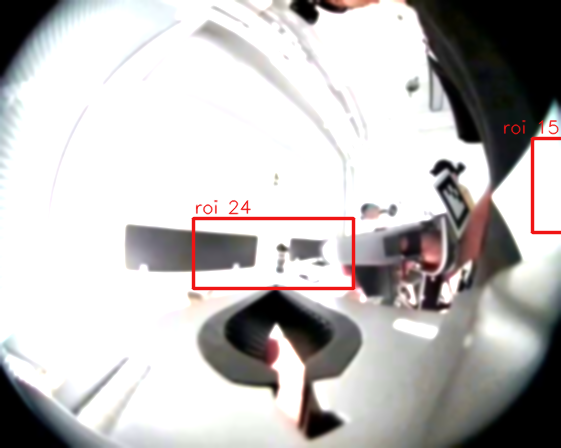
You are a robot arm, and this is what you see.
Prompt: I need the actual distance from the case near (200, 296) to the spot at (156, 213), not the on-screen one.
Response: About 61.3cm

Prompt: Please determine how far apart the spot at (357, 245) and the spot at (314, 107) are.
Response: About 276.6cm

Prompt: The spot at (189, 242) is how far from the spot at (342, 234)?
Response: About 276.2cm

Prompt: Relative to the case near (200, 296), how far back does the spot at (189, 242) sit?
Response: About 20.9cm

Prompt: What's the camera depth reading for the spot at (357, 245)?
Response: About 11.6cm

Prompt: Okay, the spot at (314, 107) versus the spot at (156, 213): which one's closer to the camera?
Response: The spot at (156, 213)

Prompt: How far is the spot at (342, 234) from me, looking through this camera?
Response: About 271.5cm

